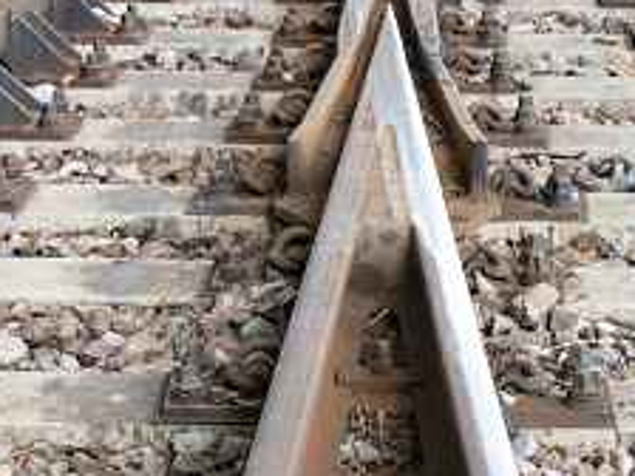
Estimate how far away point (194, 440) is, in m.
2.752
